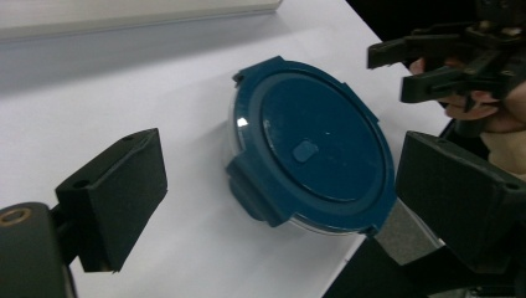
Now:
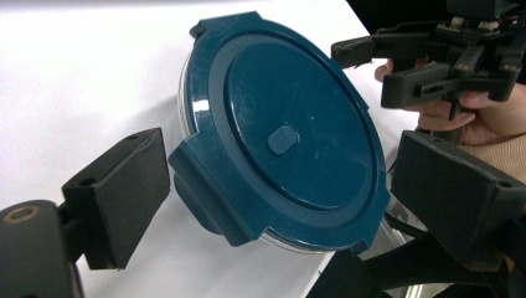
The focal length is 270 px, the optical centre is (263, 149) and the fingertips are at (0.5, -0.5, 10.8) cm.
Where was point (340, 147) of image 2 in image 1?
[352, 154]
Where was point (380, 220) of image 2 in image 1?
[389, 210]
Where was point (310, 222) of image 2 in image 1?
[329, 211]
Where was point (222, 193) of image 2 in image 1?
[263, 191]
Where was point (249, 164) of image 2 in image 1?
[280, 170]
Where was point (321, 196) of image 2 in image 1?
[337, 192]
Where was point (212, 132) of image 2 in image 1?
[253, 149]
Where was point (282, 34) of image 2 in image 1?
[301, 70]
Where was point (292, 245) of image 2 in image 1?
[315, 226]
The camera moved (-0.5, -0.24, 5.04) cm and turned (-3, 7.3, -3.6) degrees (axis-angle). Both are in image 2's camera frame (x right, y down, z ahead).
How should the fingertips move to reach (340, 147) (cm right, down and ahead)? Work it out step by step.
Match in image 1: (352, 154)
Lens distortion: small
With the camera's turn undone = (352, 154) rotated by (3, -7.3, 3.6) degrees = (315, 144)
Parallax in x = 315 - 340 = -25 px
Pixels from centre = 315 - 263 = 52 px
Depth = (focal length * move right - pixels from centre * move ahead) / parallax = (270 * (-0.5) - 52 * 5.04) / (-25) = (-135 - 262.08) / (-25) = -397.08 / (-25) = 15.9 cm
Right of the camera = (x - centre x) * depth / focal length = (340 - 263) * 15.9 / 270 = 4.5 cm
Down from the camera = (y - centre y) * depth / focal length = (147 - 149) * 15.9 / 270 = -0.1 cm
From the fingertips = (right, down, depth) - fingertips = (4.5, -0.1, 15.9) - (0.5, -0.5, 10.8) = (4.0, 0.4, 5.1) cm
Between the fingers? no
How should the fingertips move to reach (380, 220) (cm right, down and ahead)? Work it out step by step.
Match in image 1: (389, 210)
Lens distortion: small
With the camera's turn undone = (389, 210) rotated by (3, -7.3, 3.6) degrees = (345, 199)
Parallax in x = 345 - 380 = -35 px
Pixels from centre = 345 - 263 = 82 px
Depth = (focal length * move right - pixels from centre * move ahead) / parallax = (270 * (-0.5) - 82 * 5.04) / (-35) = (-135 - 413.28) / (-35) = -548.28 / (-35) = 15.7 cm
Right of the camera = (x - centre x) * depth / focal length = (380 - 263) * 15.7 / 270 = 6.8 cm
Down from the camera = (y - centre y) * depth / focal length = (220 - 149) * 15.7 / 270 = 4.1 cm
From the fingertips = (right, down, depth) - fingertips = (6.8, 4.1, 15.7) - (0.5, -0.5, 10.8) = (6.3, 4.6, 4.9) cm
Between the fingers? no
